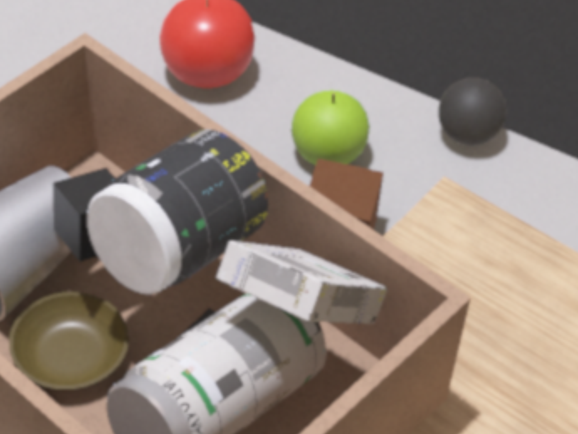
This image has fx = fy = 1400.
<question>If I'm looking through this camera, how far away is the box at (302, 284)? A rough figure will do. Use a full sentence.</question>
<answer>The distance from the camera to the box at (302, 284) is 882 mm.</answer>
<question>i need the depth for the spot at pixel (257, 225)
A rough figure will do. Use a full sentence.</question>
<answer>From the lens, the spot at pixel (257, 225) is about 991 mm away.</answer>
<question>I want to know how far the ball at (471, 111) is from the camera. A rough figure will do. Tell me briefly.</question>
<answer>The ball at (471, 111) is at a depth of 1164 mm.</answer>
<question>In three-dimensional space, how far apart are the bowl at (69, 341) and the jar at (211, 382)? A rough figure will do. Use a full sentence.</question>
<answer>distance from the bowl at (69, 341) to the jar at (211, 382) is roughly 182 mm</answer>
<question>Depth reading at the jar at (211, 382)? A rough figure will do. Use a full sentence.</question>
<answer>From the look of it, the jar at (211, 382) is 901 mm from the camera.</answer>
<question>How far off is the bowl at (69, 341) from whoever took this picture? A rough figure will do. Use a full sentence.</question>
<answer>The estimated depth of the bowl at (69, 341) from the camera is 1042 mm.</answer>
<question>From this vantage point, how far off is the spot at pixel (335, 411)? A rough figure will do. Use a full sentence.</question>
<answer>The spot at pixel (335, 411) is at a depth of 878 mm.</answer>
<question>Please tell me the depth of the spot at pixel (51, 384) as seen from the camera. A rough figure will do. Use a full sentence.</question>
<answer>In this image, the depth of the spot at pixel (51, 384) is roughly 996 mm.</answer>
